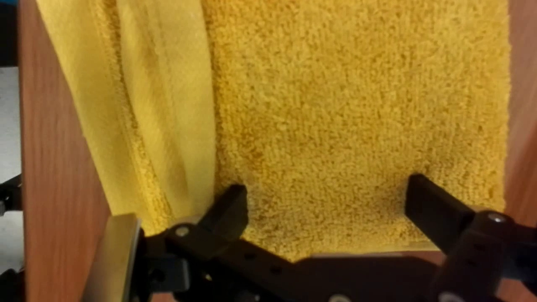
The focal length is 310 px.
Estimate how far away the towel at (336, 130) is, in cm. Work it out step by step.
True size ≈ 19.5 cm
Edges: (82, 130), (508, 130)
Apparent size = 508 − 82 = 426 px
Depth = focal length × true size / apparent size = 310 × 19.5 / 426 = 14.2 cm
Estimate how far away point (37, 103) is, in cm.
13.9
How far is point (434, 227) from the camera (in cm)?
9.9
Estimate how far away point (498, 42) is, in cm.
13.6
